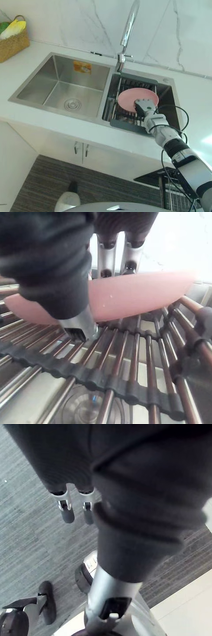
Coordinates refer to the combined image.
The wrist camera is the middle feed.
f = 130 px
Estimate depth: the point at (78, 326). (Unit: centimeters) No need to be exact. It's roughly 7 cm from the lens.
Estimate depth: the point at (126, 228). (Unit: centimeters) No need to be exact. It's roughly 10 cm from the lens.
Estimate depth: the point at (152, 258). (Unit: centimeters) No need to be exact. It's roughly 38 cm from the lens.
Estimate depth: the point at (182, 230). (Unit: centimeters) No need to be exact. It's roughly 36 cm from the lens.
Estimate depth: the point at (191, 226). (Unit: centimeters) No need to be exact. It's roughly 35 cm from the lens.
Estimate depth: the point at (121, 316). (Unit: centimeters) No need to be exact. It's roughly 10 cm from the lens.
